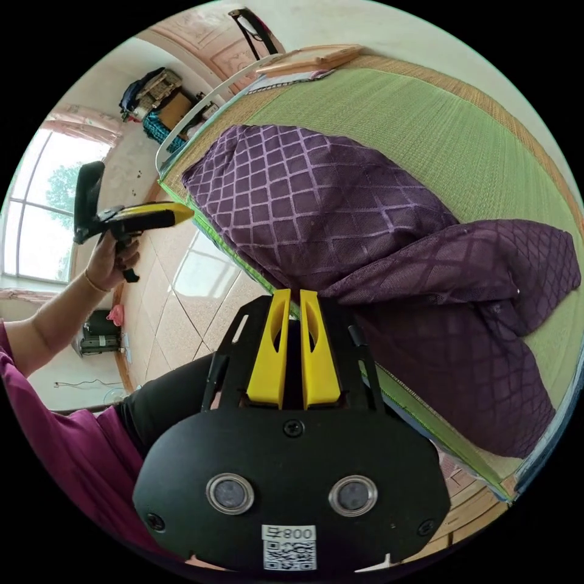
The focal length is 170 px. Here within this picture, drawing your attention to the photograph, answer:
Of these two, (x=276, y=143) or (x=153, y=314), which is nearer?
(x=276, y=143)

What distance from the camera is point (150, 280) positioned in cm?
140.9

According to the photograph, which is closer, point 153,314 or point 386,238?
point 386,238

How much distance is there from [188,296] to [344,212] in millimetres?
1199

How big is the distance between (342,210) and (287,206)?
0.072 metres

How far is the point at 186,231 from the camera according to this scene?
1180 mm

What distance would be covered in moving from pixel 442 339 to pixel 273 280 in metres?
0.204

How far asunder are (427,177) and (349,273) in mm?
189

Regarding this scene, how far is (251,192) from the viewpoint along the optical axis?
0.775 ft

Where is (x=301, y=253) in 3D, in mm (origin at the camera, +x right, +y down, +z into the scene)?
(8, -52, 197)

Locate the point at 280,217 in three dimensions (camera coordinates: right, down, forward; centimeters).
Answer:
(-1.9, -10.4, 20.8)

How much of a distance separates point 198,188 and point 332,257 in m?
0.348

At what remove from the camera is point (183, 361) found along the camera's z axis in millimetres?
1042

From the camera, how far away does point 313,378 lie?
66 mm

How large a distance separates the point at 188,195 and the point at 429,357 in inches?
21.25

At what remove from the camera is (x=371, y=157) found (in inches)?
6.58

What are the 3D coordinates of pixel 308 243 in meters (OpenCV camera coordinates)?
(0.015, -0.063, 0.194)

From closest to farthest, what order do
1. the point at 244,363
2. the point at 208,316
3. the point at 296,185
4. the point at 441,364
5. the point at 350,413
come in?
the point at 350,413, the point at 244,363, the point at 441,364, the point at 296,185, the point at 208,316

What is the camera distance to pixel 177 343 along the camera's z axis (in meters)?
1.109

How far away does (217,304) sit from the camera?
94.3 cm

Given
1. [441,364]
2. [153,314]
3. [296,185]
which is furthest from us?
[153,314]

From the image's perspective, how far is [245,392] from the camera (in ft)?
0.200
